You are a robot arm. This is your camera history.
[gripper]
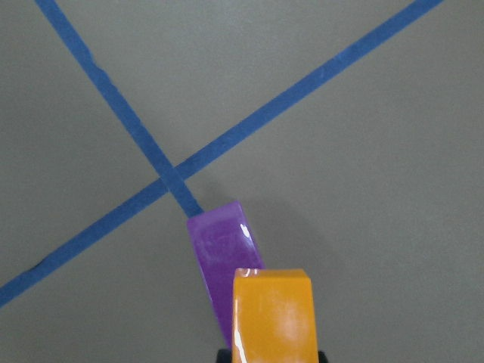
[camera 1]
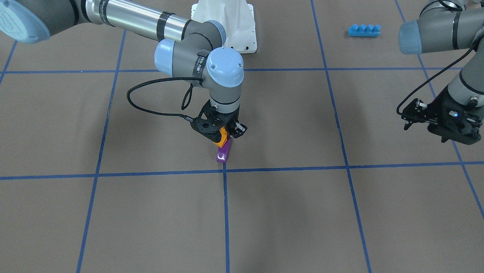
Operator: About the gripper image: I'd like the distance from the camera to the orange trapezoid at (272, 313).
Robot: 133mm
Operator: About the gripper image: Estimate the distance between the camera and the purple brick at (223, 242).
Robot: 185mm
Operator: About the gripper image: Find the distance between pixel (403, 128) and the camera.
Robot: 208mm
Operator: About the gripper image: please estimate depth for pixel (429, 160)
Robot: 207mm
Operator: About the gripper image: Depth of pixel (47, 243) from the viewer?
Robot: 209mm
